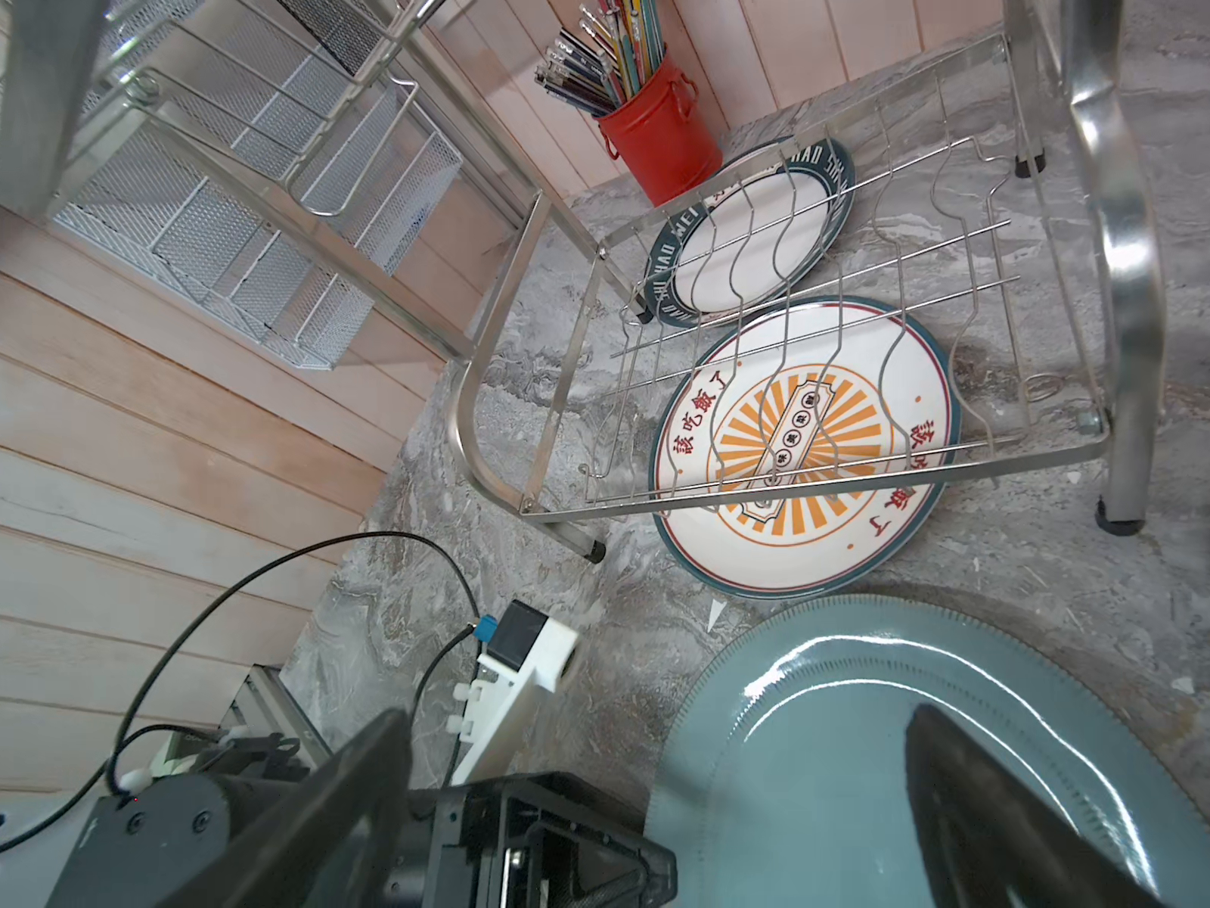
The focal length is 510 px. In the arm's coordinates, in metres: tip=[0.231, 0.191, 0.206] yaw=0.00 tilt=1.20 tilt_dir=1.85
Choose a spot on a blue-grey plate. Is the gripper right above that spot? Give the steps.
Blue-grey plate: pixel (868, 747)
Spot straight below the gripper: (904, 798)
Error right in the picture ≈ -0.010 m
Error up in the picture ≈ 0.019 m
Picture right, in the arm's axes = (cos(yaw), sin(yaw)) = (cos(0.00), sin(0.00)) = (1.000, 0.000)
Picture up, in the arm's axes = (-sin(yaw), cos(yaw)) = (0.000, 1.000)
Move = error right * picture right + error up * picture up = -0.010 * (1.000, 0.000) + 0.019 * (0.000, 1.000) = (-0.010, 0.019) m
Goal = tip + move = (0.231, 0.191) + (-0.010, 0.019) = (0.221, 0.210) m
Distance to move = sqrt((-0.010)^2 + 0.019^2) = 0.021 m
Lined up (within 0.02 m)? 0.021 >= 0.02, so no
